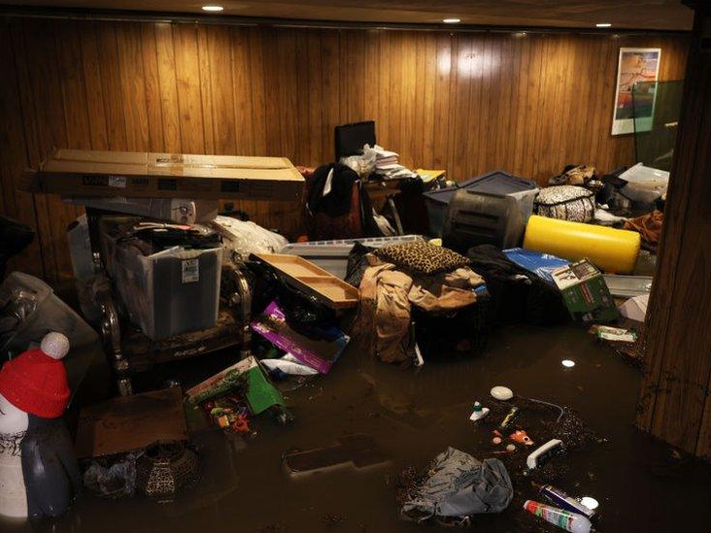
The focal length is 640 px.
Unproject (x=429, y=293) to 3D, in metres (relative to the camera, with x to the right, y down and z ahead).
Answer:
(0.45, 0.16, 3.88)

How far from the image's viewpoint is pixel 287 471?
2827 mm

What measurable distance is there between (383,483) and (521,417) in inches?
35.6

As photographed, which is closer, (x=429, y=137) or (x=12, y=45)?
(x=12, y=45)

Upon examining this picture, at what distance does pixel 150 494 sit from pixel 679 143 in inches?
107

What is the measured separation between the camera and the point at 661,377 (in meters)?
3.05

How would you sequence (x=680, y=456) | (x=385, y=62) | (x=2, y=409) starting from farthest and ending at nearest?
(x=385, y=62), (x=680, y=456), (x=2, y=409)

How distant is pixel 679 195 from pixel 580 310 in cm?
166

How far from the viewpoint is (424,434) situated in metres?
3.12

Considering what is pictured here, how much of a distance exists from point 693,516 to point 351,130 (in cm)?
436

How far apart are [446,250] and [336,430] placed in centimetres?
160

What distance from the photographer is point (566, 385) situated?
3.61 meters

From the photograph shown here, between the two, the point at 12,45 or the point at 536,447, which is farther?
the point at 12,45

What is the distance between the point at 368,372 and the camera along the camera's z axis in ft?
12.3

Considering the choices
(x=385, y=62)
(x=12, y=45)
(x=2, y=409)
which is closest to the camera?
(x=2, y=409)

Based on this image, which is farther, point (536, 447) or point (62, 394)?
point (536, 447)

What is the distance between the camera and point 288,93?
231 inches

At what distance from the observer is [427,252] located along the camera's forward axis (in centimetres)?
418

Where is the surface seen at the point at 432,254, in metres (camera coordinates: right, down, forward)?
(0.50, -0.08, 4.15)

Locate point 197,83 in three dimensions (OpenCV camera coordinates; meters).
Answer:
(-1.34, -1.55, 5.37)

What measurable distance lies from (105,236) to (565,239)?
334 cm

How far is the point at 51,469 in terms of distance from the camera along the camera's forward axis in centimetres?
248

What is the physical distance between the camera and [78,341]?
395cm
